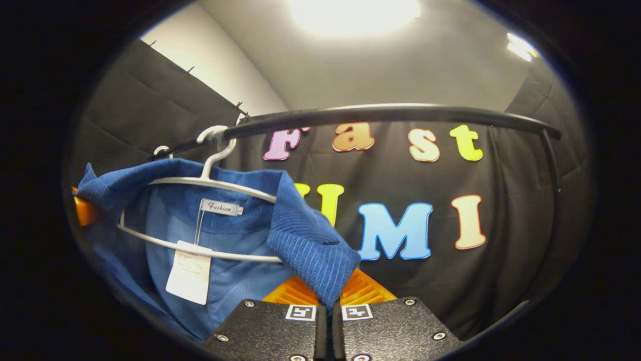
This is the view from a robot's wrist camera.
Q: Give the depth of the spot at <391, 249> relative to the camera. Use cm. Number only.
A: 63.0
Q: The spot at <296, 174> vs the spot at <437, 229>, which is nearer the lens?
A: spot at <437, 229>
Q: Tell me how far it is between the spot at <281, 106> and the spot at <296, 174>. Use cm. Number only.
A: 193.1
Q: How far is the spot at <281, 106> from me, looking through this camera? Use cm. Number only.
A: 231.6
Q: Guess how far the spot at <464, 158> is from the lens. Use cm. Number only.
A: 67.8
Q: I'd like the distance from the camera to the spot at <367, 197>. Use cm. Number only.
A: 75.3
